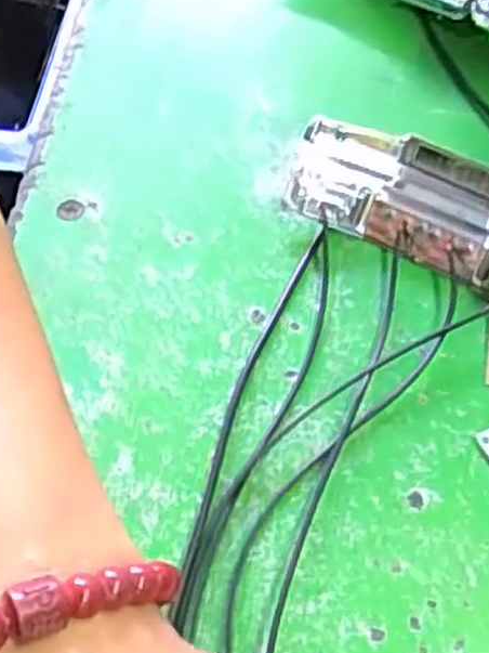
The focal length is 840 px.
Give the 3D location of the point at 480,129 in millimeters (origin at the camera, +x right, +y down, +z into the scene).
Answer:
(91, -76, 329)

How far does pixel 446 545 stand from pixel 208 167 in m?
0.159

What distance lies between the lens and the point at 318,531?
0.237 meters

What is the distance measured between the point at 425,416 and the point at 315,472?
4.0 centimetres

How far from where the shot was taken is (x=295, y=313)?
278mm

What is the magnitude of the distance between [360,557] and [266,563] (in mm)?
26

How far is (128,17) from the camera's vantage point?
0.359 meters

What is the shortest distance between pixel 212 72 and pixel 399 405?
163 millimetres

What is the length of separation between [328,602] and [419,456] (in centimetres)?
5.2

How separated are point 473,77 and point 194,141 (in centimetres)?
11.6

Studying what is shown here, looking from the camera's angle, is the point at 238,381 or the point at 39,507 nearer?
the point at 39,507

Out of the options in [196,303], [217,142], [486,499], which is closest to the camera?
[486,499]

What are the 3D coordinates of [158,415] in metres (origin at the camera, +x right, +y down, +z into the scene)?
(-0.026, 0.027, 0.256)

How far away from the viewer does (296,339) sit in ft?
0.890

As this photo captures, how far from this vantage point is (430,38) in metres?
0.356

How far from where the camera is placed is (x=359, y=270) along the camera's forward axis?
0.287 meters

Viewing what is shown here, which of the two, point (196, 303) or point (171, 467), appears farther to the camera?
point (196, 303)

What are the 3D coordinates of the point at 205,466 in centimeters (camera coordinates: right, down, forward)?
(-1.2, 4.1, 24.8)

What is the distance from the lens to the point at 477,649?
22.1 cm

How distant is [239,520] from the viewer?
0.239 metres

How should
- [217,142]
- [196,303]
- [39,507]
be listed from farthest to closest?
[217,142] → [196,303] → [39,507]

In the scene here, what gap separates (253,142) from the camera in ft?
1.046

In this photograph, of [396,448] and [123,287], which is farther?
[123,287]
